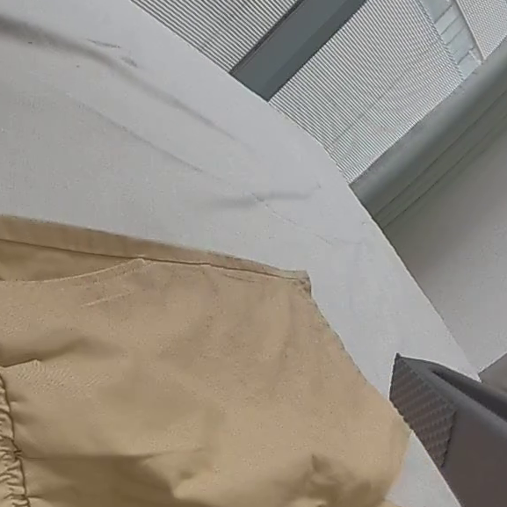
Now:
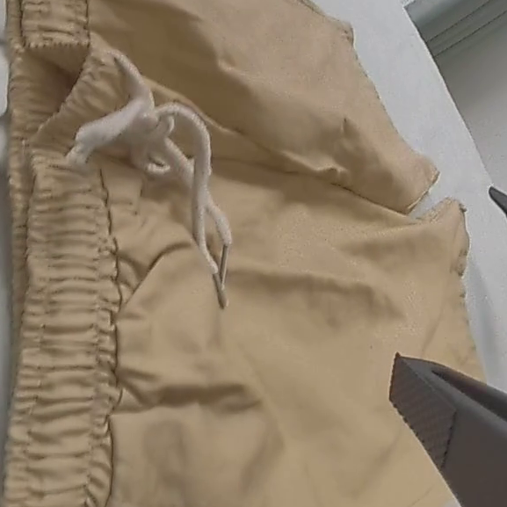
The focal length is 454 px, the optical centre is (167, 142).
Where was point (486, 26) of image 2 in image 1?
[432, 188]
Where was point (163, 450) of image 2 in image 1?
out of view
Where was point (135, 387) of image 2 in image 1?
out of view
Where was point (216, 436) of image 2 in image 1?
out of view
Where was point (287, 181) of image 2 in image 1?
out of view
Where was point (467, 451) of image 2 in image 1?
on the gripper
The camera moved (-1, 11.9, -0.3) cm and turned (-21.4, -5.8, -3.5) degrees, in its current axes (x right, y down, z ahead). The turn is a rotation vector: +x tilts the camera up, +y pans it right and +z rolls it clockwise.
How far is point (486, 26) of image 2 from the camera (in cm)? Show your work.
Match in image 1: (432, 188)
Lens distortion: too large to triangulate
Depth by eye ≈ 168.5 cm
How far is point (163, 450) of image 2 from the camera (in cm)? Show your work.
Match in image 1: out of view, so can't triangulate
Depth by eye ≈ 12.0 cm
